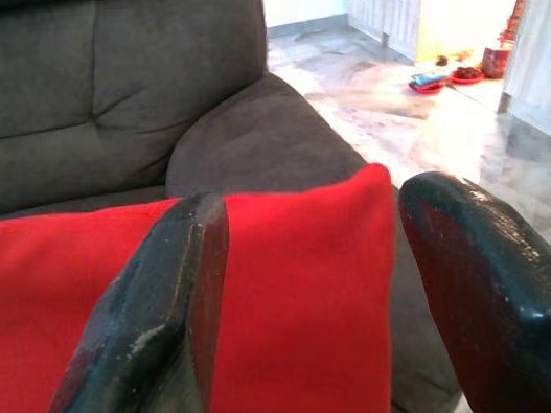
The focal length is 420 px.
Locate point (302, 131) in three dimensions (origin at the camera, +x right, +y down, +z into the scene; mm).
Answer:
(41, -113, 635)

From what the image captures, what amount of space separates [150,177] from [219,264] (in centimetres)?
72.6

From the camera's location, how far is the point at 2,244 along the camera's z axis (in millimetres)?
149

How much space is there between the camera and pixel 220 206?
3.52 inches

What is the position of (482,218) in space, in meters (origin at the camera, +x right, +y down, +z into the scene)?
(0.035, 0.002, 0.071)

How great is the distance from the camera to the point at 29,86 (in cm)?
69.4

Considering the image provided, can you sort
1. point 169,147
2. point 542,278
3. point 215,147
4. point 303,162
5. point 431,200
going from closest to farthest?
point 542,278 < point 431,200 < point 303,162 < point 215,147 < point 169,147

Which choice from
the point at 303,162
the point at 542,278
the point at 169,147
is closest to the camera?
the point at 542,278

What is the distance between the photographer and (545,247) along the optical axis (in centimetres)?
6.5

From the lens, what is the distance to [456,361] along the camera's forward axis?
78mm

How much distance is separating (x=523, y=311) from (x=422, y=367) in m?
0.32

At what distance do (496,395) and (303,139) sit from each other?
0.56 meters

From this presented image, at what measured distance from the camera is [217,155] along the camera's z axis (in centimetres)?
64.5

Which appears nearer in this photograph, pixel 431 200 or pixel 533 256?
pixel 533 256

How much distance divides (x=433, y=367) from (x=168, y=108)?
598 mm

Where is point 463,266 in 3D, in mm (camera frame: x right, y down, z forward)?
(32, 10, 72)

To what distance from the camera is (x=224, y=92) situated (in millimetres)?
777

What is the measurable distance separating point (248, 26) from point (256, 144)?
0.936 ft

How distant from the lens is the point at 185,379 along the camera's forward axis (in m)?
0.06

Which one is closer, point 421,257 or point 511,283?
point 511,283

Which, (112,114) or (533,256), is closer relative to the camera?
(533,256)

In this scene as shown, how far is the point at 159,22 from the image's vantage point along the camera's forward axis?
2.353 feet

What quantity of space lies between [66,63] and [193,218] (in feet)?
2.45
